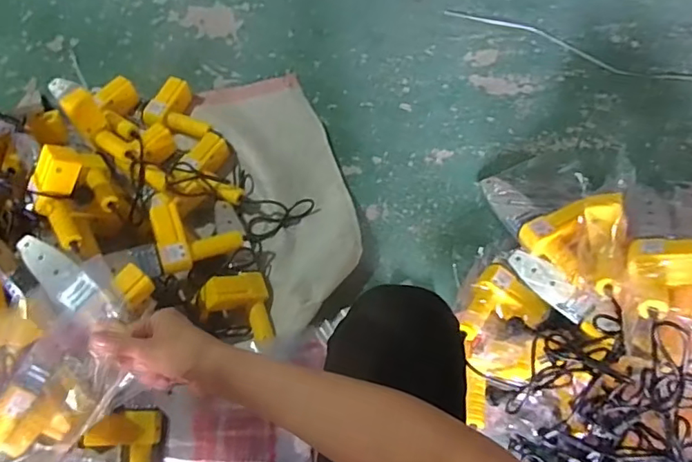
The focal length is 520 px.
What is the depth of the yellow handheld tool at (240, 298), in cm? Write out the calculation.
Edges: (197, 300), (269, 300)
Physical span parallel to the image plane ≈ 12.6 cm
Apparent span = 269 − 197 = 72 px
Distance = focal length × physical span ÷ apparent span = 520 × 12.6 ÷ 72 = 91.0 cm
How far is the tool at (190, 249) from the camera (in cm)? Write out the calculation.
Edges: (153, 234), (241, 234)
Physical span parallel to the image plane ≈ 15.8 cm
Apparent span = 241 − 153 = 88 px
Distance = focal length × physical span ÷ apparent span = 520 × 15.8 ÷ 88 = 93.4 cm
